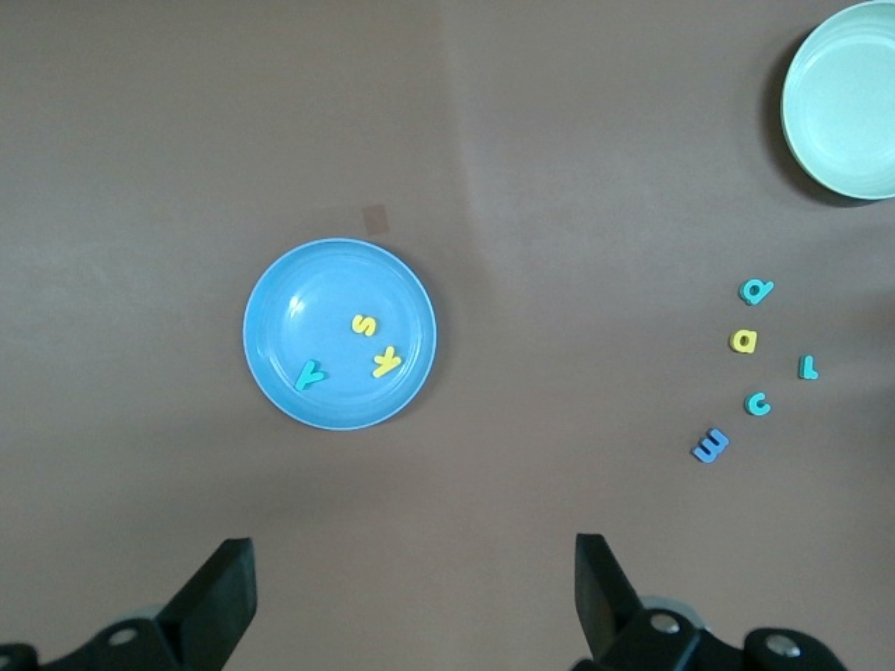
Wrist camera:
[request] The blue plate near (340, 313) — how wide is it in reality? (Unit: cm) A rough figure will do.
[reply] It measures about 20 centimeters.
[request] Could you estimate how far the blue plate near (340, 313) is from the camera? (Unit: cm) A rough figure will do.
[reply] I'd say 57 centimeters.
